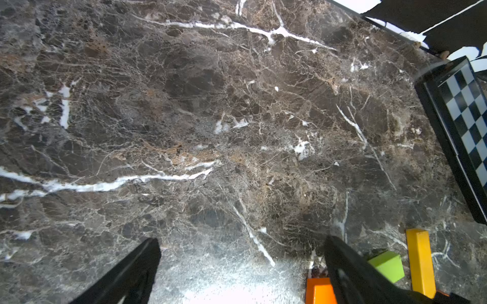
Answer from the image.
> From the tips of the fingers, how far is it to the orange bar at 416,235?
~333 mm
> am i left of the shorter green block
yes
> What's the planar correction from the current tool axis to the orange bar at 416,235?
right: 276 mm, then down: 146 mm
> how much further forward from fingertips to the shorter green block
~82 mm
